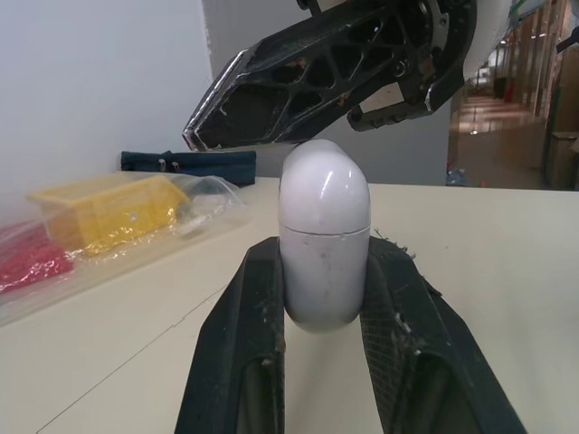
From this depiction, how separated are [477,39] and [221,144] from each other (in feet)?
0.30

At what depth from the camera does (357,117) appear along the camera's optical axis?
0.474 ft

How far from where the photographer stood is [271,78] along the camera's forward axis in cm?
8.6

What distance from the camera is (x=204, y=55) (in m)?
0.85

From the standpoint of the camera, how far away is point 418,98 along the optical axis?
0.12m

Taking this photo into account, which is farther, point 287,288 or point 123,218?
point 123,218

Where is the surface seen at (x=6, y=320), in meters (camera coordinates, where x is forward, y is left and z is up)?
(0.324, 0.265, -0.096)

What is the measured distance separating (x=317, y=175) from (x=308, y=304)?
2.8 cm

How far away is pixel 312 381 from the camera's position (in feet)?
0.72

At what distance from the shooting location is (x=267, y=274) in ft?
0.24

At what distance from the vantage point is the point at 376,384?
71 millimetres

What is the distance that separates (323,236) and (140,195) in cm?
48.9

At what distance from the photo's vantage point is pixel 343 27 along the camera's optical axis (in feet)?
0.31

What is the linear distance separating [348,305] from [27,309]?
39.2cm

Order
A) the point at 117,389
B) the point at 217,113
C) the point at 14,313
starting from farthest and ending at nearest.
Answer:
1. the point at 14,313
2. the point at 117,389
3. the point at 217,113

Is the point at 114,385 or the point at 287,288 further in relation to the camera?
the point at 114,385

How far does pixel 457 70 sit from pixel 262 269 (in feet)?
0.32

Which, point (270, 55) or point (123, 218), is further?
point (123, 218)

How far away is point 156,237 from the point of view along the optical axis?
488 mm

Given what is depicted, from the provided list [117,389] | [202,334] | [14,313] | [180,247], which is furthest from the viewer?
[180,247]

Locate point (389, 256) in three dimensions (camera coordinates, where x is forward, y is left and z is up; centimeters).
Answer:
(7.6, -2.2, -0.8)

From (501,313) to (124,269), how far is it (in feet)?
1.29

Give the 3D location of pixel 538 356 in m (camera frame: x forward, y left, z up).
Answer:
(0.227, -0.163, -0.091)
